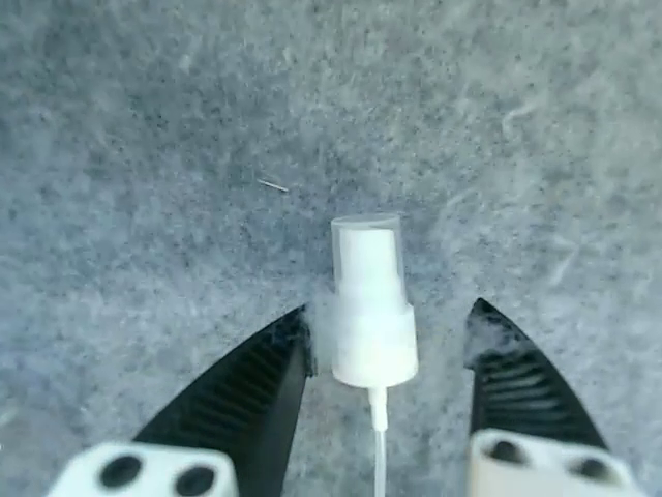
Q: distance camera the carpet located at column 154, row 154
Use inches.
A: about 5 inches
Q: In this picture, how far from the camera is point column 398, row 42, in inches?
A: about 4 inches
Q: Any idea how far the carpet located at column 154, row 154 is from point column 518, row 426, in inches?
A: about 4 inches
